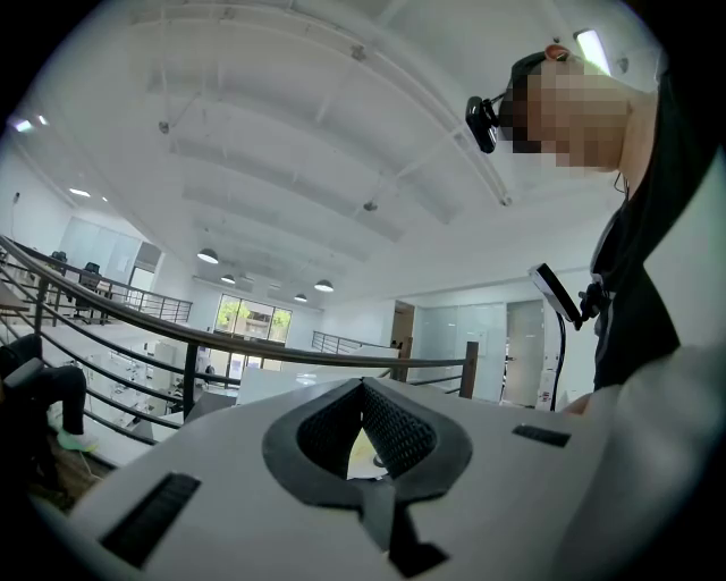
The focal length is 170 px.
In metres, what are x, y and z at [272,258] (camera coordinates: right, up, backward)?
(-3.292, 1.249, -5.888)

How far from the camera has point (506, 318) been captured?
3471 millimetres

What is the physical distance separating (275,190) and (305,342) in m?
5.638

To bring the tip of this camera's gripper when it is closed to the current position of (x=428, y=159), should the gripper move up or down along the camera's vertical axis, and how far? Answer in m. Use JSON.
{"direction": "up", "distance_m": 1.969}

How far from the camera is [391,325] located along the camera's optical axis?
15.816 ft

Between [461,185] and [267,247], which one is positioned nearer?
[461,185]

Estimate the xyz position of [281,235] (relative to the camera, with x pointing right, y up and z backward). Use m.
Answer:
(-2.354, 1.662, -4.665)

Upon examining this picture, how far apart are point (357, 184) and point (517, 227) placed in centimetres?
287.8

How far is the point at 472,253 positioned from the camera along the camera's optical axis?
8.933ft

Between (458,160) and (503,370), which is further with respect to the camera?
(503,370)

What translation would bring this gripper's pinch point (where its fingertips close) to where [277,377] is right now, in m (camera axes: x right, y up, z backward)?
(-0.287, -0.229, -0.392)

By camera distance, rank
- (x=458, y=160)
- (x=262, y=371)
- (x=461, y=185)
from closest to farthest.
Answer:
(x=262, y=371), (x=458, y=160), (x=461, y=185)

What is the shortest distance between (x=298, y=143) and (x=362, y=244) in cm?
310.6

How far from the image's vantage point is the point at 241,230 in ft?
14.371

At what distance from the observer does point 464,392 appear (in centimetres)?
209.8

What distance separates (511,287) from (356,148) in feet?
13.087

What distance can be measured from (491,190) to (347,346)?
18.183ft

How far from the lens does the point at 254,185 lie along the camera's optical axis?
118.73 inches

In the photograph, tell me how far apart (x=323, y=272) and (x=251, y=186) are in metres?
3.884

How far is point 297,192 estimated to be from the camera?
308.6 cm

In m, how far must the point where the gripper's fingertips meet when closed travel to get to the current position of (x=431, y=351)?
5.546

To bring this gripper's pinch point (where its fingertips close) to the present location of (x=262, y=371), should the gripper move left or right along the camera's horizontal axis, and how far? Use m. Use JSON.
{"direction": "left", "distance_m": 0.365}

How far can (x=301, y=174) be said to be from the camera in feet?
9.201

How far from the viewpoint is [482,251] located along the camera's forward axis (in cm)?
257.4

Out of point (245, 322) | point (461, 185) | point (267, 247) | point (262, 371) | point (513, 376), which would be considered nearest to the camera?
point (262, 371)

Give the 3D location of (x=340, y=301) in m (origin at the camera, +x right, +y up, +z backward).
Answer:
(-0.757, -0.335, -6.099)

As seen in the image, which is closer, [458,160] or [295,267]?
[458,160]
